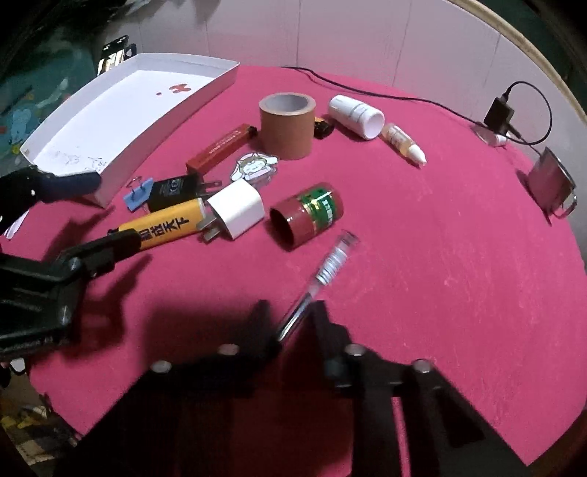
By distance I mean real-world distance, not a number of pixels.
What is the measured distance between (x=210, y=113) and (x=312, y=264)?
24.3cm

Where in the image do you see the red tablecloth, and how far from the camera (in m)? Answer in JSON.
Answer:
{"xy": [441, 257], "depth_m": 0.148}

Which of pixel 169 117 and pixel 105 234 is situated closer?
pixel 105 234

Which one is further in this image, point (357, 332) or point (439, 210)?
point (439, 210)

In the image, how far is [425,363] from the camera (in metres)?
0.066

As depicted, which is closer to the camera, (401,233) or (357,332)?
(357,332)

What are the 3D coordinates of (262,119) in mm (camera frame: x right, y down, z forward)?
(-25, -109, 168)

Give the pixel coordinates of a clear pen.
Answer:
(322,271)

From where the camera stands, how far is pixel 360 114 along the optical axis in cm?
19.1

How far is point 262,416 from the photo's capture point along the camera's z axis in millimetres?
97

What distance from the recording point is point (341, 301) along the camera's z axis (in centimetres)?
13.2

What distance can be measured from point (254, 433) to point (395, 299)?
0.386ft

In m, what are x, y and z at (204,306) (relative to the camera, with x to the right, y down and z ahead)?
(-0.053, 0.036, 0.127)

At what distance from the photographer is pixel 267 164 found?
0.171 metres

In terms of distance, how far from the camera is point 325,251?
148 mm

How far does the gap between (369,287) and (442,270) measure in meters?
0.065

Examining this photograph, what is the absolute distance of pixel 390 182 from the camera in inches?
7.28

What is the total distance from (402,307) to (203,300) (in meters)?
0.125

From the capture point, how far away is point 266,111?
0.157 meters
